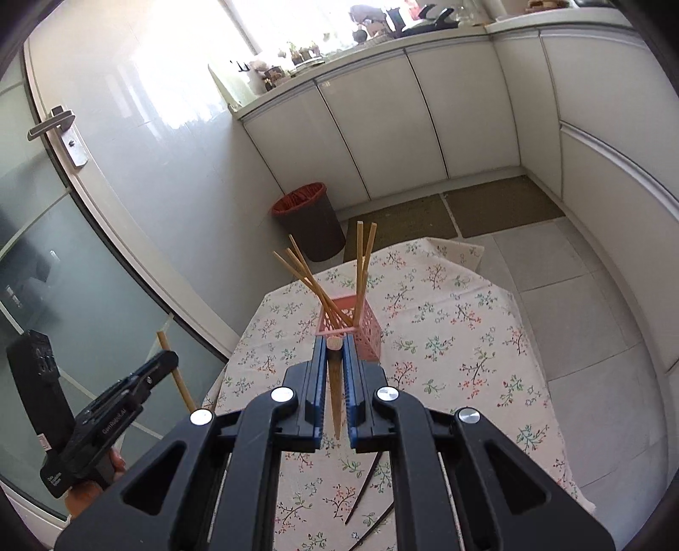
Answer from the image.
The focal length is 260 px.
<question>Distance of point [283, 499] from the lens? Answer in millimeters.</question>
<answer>roughly 296 mm</answer>
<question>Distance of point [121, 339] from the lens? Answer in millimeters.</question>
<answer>roughly 364 mm</answer>
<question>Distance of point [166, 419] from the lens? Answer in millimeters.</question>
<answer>roughly 393 mm</answer>
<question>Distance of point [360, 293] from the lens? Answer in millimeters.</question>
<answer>roughly 399 mm</answer>
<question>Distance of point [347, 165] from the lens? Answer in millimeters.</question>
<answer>roughly 1130 mm</answer>
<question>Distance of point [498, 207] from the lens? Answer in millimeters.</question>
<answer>roughly 935 mm</answer>
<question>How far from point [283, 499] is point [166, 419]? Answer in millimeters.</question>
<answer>roughly 283 mm</answer>
